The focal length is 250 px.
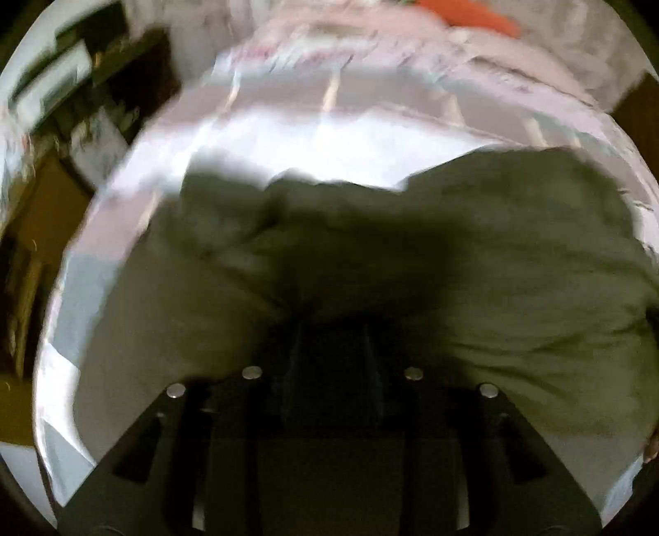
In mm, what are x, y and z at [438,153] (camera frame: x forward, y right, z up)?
(266, 131, 131)

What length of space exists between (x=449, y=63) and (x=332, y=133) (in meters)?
0.482

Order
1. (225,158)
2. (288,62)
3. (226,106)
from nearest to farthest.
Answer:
(225,158) → (226,106) → (288,62)

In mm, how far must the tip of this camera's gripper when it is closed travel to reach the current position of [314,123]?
271

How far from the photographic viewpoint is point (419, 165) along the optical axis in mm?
255

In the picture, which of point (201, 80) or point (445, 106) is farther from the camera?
point (201, 80)

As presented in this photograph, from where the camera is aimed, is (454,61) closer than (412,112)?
No

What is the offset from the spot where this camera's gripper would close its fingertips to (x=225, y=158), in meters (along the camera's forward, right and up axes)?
(0.145, -0.128, 0.162)

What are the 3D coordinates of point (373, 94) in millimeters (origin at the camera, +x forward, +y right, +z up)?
(332, 68, 264)

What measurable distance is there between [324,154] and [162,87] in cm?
147.0

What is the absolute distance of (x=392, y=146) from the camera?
270 millimetres

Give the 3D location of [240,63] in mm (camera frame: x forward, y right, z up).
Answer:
(449, -219, 488)

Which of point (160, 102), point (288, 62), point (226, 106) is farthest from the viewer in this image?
point (160, 102)

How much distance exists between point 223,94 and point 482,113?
468 millimetres

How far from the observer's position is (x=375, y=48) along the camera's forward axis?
461 mm

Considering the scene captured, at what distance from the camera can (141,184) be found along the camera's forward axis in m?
0.275

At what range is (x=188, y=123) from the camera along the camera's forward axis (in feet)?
1.086

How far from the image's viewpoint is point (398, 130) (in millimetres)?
284

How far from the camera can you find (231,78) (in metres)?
0.402

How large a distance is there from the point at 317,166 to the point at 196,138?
0.207m

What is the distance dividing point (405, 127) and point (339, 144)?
0.097 meters

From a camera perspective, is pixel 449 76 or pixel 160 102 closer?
pixel 449 76

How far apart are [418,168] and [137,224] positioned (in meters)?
0.340

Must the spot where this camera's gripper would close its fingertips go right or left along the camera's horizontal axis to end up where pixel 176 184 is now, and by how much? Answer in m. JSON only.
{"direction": "left", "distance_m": 0.192}

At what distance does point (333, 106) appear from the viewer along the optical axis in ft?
1.034

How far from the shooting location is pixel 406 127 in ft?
0.942
